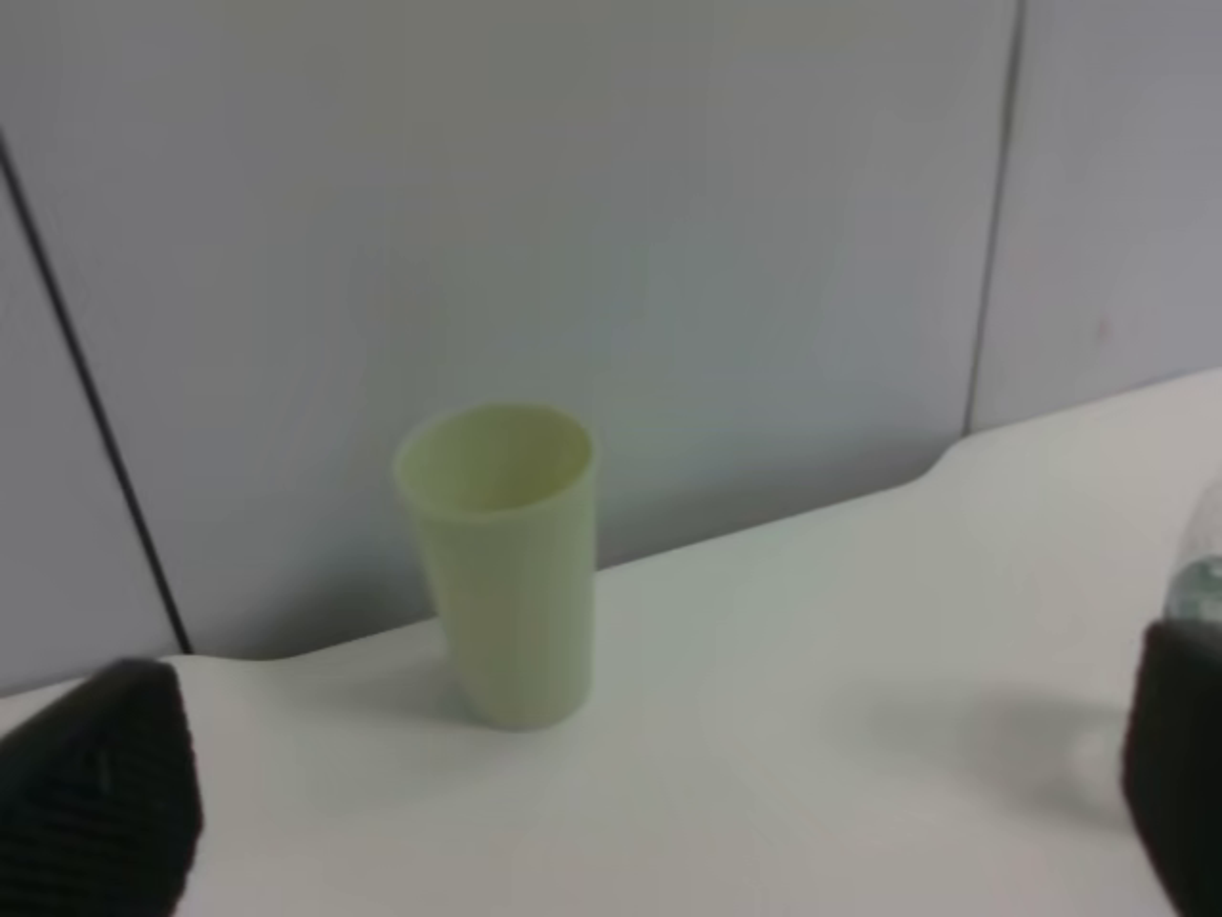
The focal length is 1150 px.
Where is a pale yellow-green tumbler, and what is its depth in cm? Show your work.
Position in the image: (493, 478)
Edges: (476, 407), (572, 711)
Span in pixels = √((572 - 476)² + (711 - 407)²) = 319 px
True span ≈ 12.9 cm
Depth = focal length · true span / span in pixels = 1150 · 12.9 / 319 = 46.5 cm
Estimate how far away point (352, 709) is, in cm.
47.9
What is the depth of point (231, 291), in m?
0.42
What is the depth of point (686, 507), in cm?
60.7
